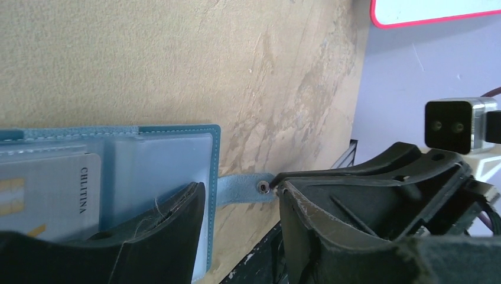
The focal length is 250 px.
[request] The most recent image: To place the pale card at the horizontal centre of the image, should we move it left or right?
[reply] Right
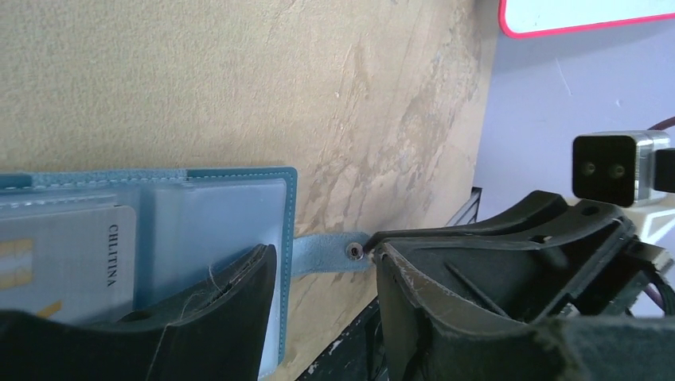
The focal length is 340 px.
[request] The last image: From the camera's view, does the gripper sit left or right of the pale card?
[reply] Right
